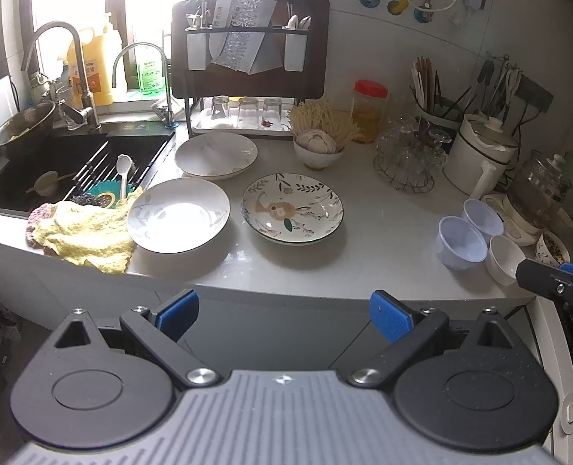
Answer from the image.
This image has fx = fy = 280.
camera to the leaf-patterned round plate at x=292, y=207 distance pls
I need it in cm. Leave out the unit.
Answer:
52
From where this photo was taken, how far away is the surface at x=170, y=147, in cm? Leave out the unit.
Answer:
65
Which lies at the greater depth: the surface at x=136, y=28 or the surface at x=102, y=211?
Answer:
surface at x=136, y=28
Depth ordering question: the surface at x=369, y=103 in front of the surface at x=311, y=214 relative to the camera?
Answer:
nope
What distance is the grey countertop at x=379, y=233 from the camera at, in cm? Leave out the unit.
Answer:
51
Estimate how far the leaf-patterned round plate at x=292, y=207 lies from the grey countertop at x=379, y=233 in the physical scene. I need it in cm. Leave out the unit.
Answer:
17
